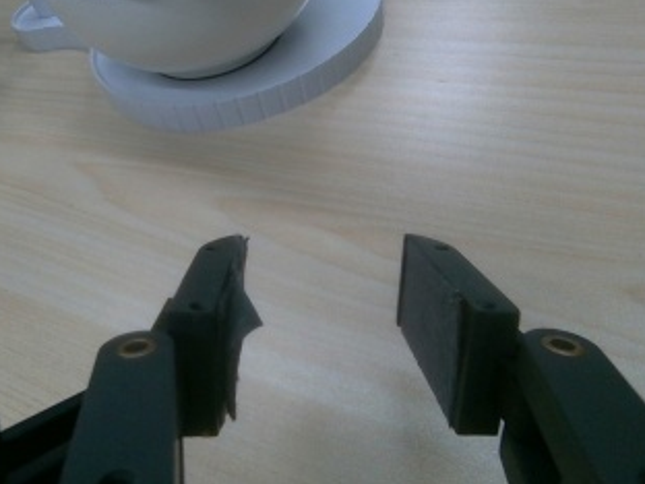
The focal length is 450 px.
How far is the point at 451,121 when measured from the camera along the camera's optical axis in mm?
193

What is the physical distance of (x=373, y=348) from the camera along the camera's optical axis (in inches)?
5.55

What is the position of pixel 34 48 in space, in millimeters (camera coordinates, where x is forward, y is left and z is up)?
(286, 195, 131)

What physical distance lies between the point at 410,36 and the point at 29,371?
0.745ft

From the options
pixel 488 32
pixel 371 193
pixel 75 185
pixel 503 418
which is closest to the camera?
pixel 503 418

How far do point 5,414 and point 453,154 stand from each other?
0.188 m

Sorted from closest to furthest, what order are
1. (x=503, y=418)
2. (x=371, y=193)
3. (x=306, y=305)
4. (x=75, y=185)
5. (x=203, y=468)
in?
(x=503, y=418) < (x=203, y=468) < (x=306, y=305) < (x=371, y=193) < (x=75, y=185)

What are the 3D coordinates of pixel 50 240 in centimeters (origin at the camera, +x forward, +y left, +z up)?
(18.6, 11.9, 0.0)

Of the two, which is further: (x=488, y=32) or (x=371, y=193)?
(x=488, y=32)

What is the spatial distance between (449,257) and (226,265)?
0.144ft

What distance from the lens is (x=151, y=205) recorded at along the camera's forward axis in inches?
7.46

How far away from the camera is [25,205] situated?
0.201 m

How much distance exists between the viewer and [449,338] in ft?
0.261

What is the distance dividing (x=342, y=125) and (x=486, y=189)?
6.8 cm

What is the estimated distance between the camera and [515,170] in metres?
0.173

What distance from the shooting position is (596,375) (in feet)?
0.212

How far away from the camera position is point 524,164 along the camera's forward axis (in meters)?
0.174

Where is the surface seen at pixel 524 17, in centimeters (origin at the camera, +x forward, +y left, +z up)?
(22.8, -9.8, 11.0)

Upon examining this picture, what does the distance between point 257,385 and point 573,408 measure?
99mm

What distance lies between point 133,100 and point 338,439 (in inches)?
7.15

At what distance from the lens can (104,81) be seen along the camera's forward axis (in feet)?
0.741

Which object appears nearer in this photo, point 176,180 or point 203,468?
point 203,468
